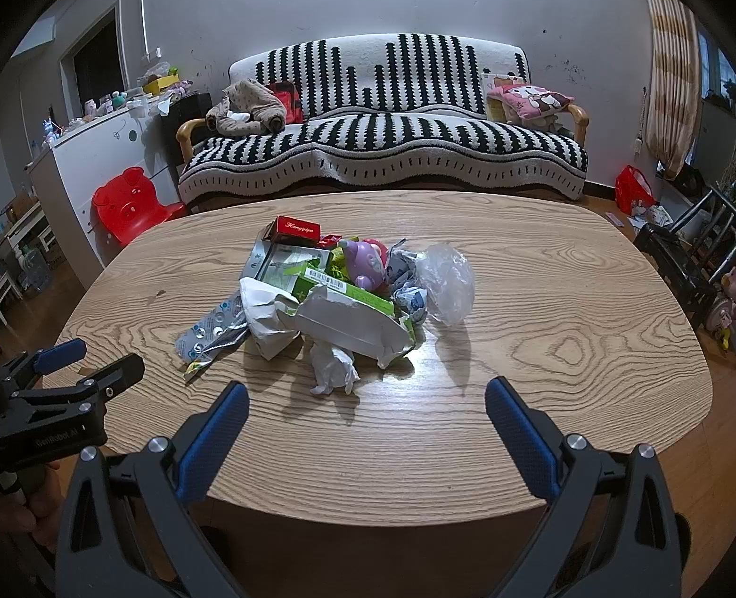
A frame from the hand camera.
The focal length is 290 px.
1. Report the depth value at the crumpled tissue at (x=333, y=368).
24.4 centimetres
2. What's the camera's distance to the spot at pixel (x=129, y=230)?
93.7 centimetres
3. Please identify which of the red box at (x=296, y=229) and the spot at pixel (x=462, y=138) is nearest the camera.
The red box at (x=296, y=229)
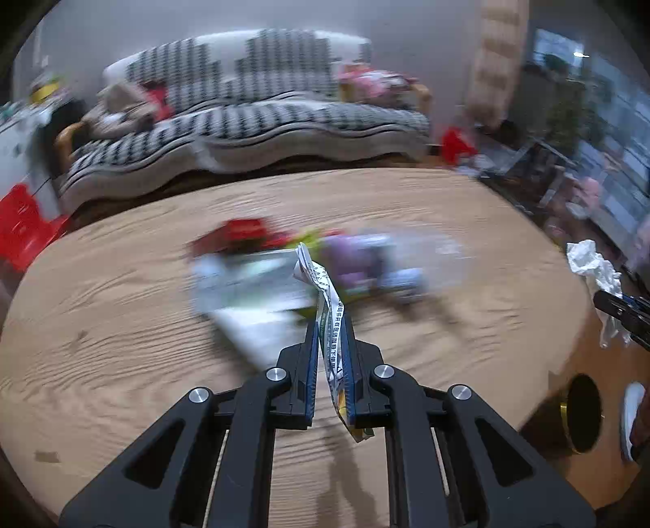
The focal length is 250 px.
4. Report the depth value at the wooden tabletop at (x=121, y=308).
22.4 centimetres
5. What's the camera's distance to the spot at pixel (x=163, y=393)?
17.0 centimetres
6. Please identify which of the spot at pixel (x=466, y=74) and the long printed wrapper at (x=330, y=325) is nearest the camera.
The long printed wrapper at (x=330, y=325)
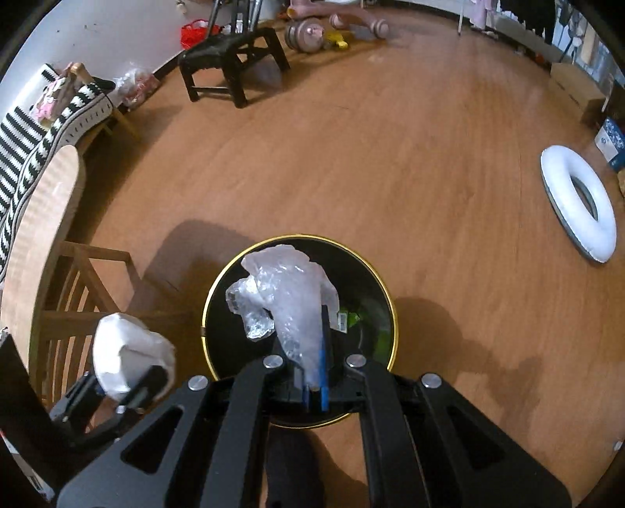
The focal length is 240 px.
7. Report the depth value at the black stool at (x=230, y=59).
63.9 centimetres
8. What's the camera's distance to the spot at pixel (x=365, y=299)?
32.0 centimetres
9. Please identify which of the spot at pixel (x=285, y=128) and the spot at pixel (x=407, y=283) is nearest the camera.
The spot at pixel (x=407, y=283)
